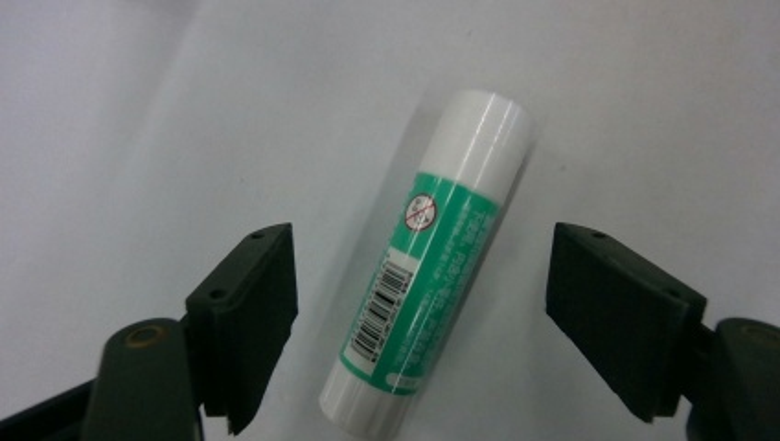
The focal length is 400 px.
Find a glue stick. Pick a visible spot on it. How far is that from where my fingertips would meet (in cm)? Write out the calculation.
Where the fingertips would meet: at (423, 247), depth: about 11.4 cm
Glue stick: at (471, 160), depth: about 10.2 cm
Forward = object depth - fingertip depth = 10.2 - 11.4 = -1.2 cm
Right of the fingertips: about 1.1 cm
Down from the fingertips: about -2.3 cm
Total distance = sqrt(forward^2 + right^2 + down^2) = sqrt((-1.2)^2 + 1.1^2 + (-2.3)^2) = 2.8 cm
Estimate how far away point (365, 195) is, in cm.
12.9
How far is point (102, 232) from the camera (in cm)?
13.7
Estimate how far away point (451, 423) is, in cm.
12.4
